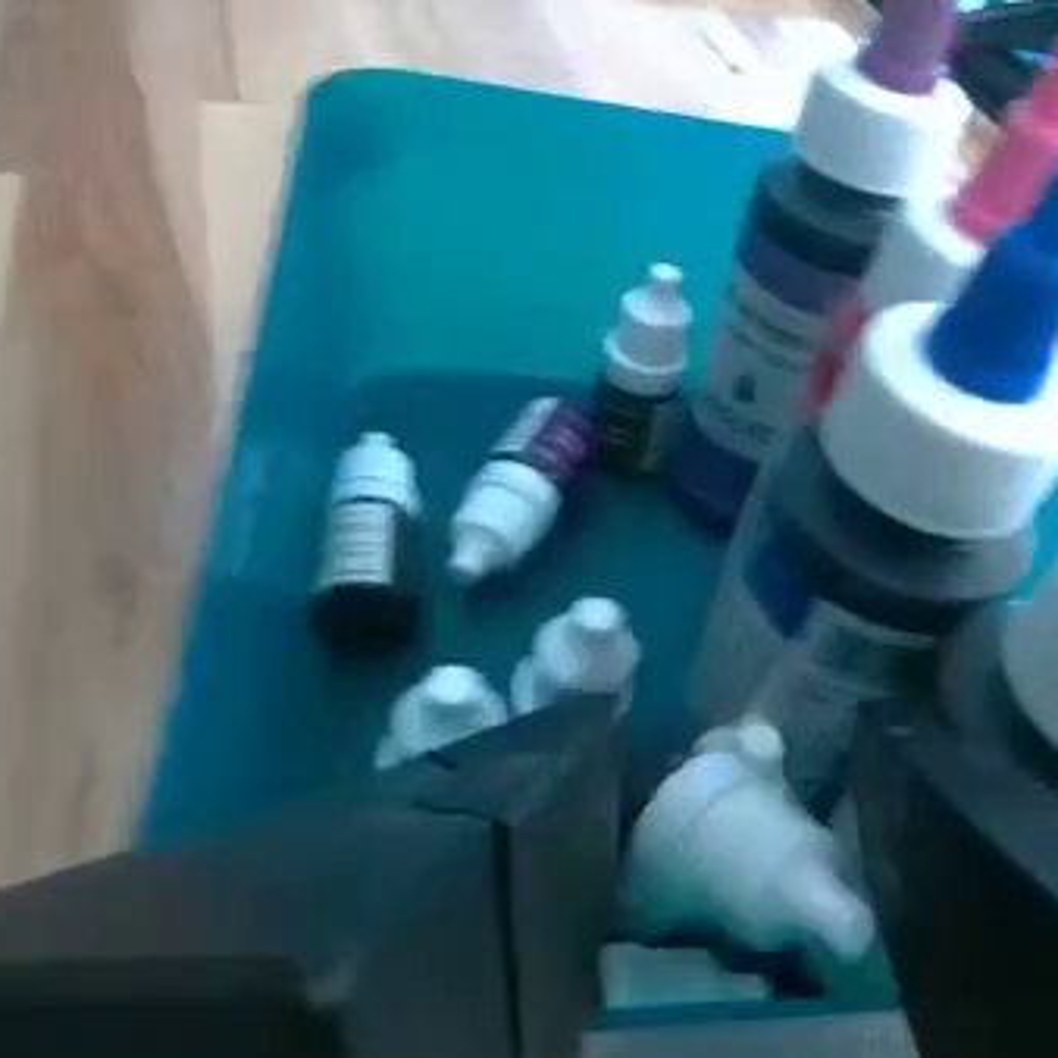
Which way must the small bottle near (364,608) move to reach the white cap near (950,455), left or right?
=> Right.
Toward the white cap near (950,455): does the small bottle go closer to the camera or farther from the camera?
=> Closer.
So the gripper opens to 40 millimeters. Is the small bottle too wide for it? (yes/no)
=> No.
